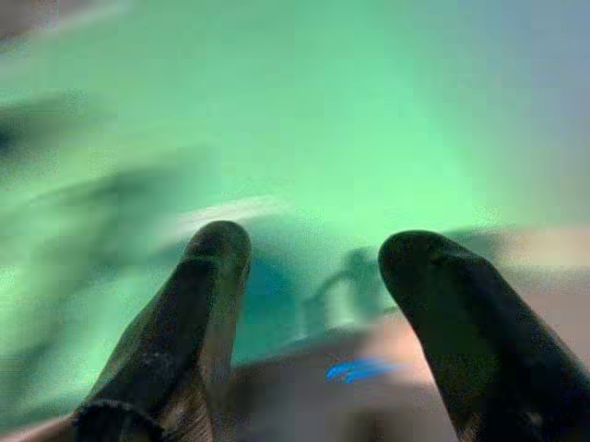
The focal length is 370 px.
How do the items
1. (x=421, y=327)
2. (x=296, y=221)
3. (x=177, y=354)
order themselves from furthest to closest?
(x=296, y=221) → (x=421, y=327) → (x=177, y=354)

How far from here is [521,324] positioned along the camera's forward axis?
6.2 cm

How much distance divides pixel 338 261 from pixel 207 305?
0.633 feet

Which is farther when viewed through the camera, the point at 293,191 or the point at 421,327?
the point at 293,191

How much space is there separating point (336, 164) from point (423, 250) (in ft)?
0.640

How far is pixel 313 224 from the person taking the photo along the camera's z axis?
266 millimetres

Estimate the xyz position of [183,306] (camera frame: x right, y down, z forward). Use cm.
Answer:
(-1.9, 1.5, 6.4)

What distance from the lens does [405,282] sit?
3.59 inches

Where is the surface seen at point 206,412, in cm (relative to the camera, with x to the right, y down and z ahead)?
(-1.6, 3.4, 6.5)

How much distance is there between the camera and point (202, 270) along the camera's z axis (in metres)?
0.071

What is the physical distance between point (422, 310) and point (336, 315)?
0.167m

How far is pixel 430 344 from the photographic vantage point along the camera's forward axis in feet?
0.271

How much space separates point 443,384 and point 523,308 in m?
0.025

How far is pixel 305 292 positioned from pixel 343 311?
0.029 m

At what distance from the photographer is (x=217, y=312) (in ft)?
0.221

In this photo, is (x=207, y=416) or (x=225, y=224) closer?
(x=207, y=416)

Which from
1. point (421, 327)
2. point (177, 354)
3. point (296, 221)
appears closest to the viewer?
point (177, 354)

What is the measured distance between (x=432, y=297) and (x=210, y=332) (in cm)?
4.7

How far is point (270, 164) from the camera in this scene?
0.294 meters

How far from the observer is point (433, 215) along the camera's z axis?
241 mm

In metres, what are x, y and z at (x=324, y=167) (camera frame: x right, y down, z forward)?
(0.022, -0.038, 0.278)

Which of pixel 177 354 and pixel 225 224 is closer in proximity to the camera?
pixel 177 354

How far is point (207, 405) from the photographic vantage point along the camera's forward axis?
0.065m
